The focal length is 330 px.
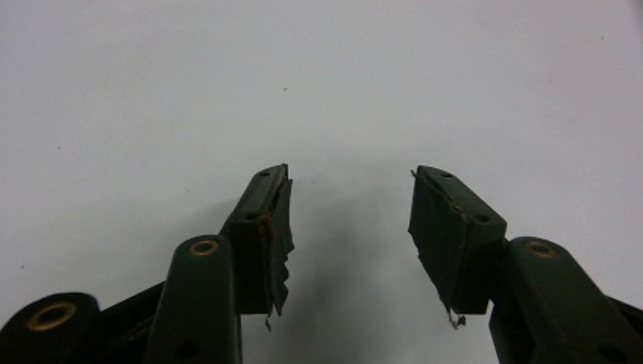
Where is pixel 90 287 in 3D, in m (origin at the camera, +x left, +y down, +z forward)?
(0.086, 0.039, 0.121)

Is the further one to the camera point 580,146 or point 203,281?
point 580,146

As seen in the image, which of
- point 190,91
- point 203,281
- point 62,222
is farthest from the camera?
point 190,91

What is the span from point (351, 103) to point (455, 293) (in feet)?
0.364

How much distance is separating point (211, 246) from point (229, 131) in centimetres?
9.5

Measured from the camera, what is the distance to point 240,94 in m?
0.165

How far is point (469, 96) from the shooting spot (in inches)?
6.69

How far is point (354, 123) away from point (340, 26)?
0.070 meters

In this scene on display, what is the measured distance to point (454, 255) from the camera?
0.251 feet

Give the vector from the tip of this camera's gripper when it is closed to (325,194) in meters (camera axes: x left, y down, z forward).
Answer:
(0.008, -0.002, 0.028)

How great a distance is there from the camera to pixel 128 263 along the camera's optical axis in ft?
0.411

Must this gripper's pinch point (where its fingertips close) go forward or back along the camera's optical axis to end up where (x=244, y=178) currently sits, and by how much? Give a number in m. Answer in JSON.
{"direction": "forward", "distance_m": 0.030}

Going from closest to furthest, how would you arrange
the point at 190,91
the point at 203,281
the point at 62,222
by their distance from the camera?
1. the point at 203,281
2. the point at 62,222
3. the point at 190,91

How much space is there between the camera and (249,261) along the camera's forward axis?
0.075 metres

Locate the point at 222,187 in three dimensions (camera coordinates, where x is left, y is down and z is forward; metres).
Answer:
(0.043, 0.002, 0.141)

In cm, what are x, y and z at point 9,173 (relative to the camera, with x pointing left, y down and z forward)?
(13.4, -0.4, 14.1)

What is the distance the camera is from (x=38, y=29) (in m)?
0.182

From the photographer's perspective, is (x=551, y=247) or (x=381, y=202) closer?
(x=551, y=247)

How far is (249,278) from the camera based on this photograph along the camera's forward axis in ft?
0.250

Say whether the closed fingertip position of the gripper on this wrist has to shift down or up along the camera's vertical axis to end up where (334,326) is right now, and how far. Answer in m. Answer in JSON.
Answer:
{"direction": "down", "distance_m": 0.044}

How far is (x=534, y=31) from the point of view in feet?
0.640

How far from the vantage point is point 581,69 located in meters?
0.182

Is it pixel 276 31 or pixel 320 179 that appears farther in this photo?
pixel 276 31

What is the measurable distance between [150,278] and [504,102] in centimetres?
18.2

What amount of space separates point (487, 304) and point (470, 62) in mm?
148

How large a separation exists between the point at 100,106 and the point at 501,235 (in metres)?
0.177

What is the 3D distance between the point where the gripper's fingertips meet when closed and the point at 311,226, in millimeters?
27
